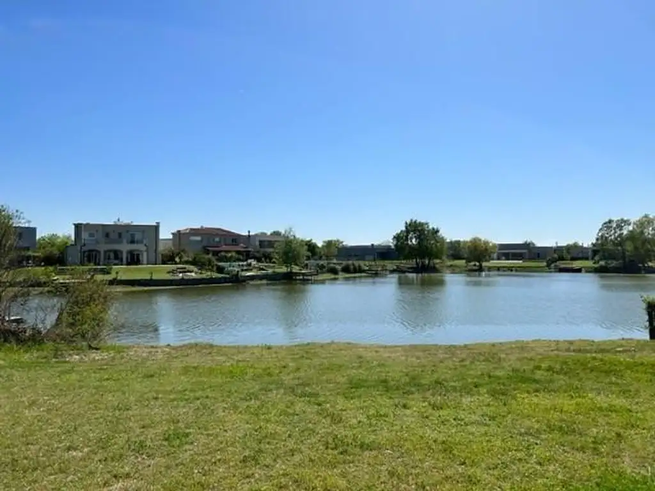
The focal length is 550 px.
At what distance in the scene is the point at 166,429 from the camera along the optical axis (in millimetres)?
5652

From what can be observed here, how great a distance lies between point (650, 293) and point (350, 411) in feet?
151

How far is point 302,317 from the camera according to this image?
30094 millimetres

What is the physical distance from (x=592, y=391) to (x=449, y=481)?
381 centimetres

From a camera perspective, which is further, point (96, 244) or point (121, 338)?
point (96, 244)

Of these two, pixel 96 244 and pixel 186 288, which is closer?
pixel 186 288

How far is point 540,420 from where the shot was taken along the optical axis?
5.78 meters

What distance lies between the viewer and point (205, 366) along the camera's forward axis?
9742 millimetres

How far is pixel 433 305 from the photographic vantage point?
3600 cm

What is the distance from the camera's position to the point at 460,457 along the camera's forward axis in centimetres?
471

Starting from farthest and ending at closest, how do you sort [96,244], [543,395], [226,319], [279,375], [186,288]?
1. [96,244]
2. [186,288]
3. [226,319]
4. [279,375]
5. [543,395]

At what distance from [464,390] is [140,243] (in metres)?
71.6

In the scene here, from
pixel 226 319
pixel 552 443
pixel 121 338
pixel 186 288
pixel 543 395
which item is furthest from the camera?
pixel 186 288

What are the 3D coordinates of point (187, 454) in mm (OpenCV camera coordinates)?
(-1256, 1882, 4898)

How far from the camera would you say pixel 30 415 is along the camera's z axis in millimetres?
6227

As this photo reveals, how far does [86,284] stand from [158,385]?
25.3 feet

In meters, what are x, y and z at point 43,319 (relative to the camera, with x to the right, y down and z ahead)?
(-7.71, 2.00, 14.79)

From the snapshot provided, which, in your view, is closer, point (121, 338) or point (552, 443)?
point (552, 443)

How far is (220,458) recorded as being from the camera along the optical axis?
4.77 meters

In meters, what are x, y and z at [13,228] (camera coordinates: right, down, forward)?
(-8.11, -0.44, 14.09)

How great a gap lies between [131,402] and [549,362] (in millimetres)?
6652

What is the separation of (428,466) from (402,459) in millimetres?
247

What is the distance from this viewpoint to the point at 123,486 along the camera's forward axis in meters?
4.23
